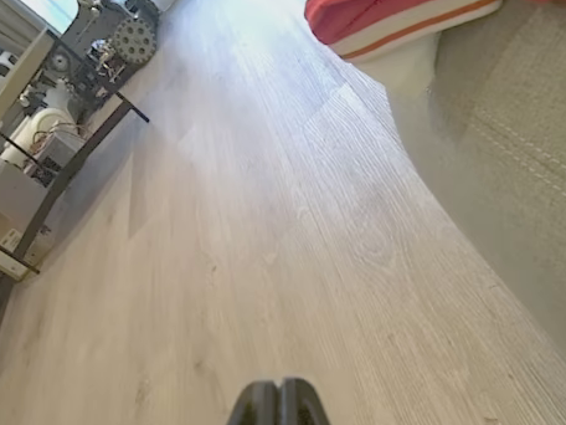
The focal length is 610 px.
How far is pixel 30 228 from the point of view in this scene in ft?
7.544

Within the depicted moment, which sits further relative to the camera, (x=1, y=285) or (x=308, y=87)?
(x=1, y=285)

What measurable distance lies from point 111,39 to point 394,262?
263.3cm

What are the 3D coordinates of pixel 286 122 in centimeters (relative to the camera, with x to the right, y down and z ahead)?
(0.6, -19.5, 141.3)

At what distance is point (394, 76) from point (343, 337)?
1.676ft

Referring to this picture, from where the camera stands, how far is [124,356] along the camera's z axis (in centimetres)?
129.9

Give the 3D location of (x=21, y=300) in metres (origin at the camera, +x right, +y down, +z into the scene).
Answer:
(-0.969, 0.325, 2.247)

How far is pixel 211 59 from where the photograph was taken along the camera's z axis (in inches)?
86.71

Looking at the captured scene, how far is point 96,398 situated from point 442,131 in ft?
3.755

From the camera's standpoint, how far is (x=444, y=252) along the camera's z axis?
78.6cm

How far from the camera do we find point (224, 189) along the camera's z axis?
4.768ft

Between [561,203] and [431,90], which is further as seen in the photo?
[431,90]

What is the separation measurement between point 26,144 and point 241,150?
1.702 meters

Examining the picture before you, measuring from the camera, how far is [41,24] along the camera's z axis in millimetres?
3399

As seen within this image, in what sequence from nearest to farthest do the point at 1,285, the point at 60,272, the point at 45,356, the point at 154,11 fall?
1. the point at 45,356
2. the point at 60,272
3. the point at 1,285
4. the point at 154,11

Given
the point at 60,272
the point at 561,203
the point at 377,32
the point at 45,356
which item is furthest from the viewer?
the point at 60,272

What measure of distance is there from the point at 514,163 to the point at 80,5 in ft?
10.488

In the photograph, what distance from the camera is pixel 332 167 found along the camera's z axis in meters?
1.140

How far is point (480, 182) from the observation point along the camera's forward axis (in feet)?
0.984

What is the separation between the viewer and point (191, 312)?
119.8 cm

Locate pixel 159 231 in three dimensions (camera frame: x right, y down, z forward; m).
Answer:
(-0.320, 0.053, 1.600)

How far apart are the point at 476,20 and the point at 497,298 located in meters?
0.410
